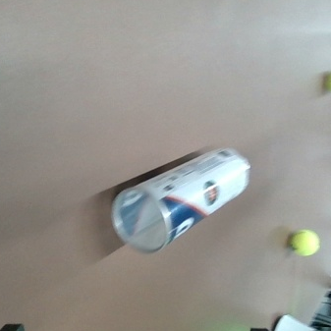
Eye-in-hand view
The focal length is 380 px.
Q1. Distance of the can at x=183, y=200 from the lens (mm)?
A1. approx. 417 millimetres

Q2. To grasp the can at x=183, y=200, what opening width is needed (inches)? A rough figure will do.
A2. approx. 3 inches

